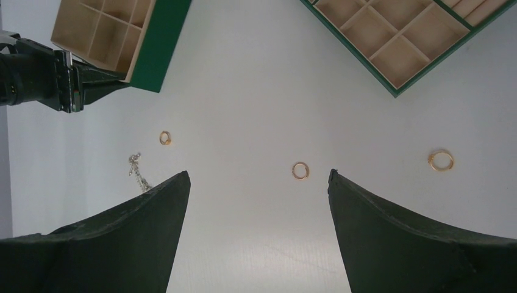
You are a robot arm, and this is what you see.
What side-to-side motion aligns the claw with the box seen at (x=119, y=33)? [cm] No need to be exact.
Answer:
left 25 centimeters
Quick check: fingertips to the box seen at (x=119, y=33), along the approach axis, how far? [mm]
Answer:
360 millimeters
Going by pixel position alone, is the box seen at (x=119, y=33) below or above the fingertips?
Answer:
above
